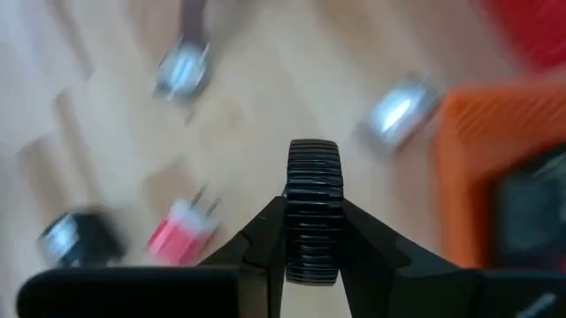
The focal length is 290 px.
Ignore everything else; how wide is the black ribbed strap (m)?
0.018 meters
From this vantage point, how far off is the black ribbed strap?
(A) 0.176 meters
(B) 0.096 meters
B
How far into the scene is the orange basket, counting from the camera?
(A) 0.161 meters
(B) 0.672 meters
(C) 0.417 meters
(D) 0.259 meters
A
